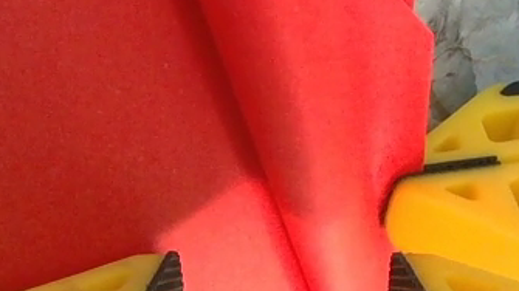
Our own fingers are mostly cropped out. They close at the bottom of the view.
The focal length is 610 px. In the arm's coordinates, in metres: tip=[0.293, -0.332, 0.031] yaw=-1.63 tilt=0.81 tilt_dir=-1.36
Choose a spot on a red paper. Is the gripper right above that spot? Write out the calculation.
Red paper: at (75, 126)
Where the gripper would land: (214, 243)
Gap right in the image ≈ -0.024 m
Gap up in the image ≈ 0.028 m
Image right, in the arm's axes = (cos(yaw), sin(yaw)) = (cos(-1.63), sin(-1.63)) = (-0.059, -0.998)
Image up, in the arm's axes = (-sin(yaw), cos(yaw)) = (0.998, -0.059)
Move = gap right × image right + gap up × image up = -0.024 × (-0.059, -0.998) + 0.028 × (0.998, -0.059) = (0.029, 0.022) m
Goal = tip + move = (0.293, -0.332) + (0.029, 0.022) = (0.322, -0.310) m
Distance to move = √(0.029² + 0.022²) = 0.036 m
Lined up (within 0.02 m)? 0.036 ≥ 0.02, so no
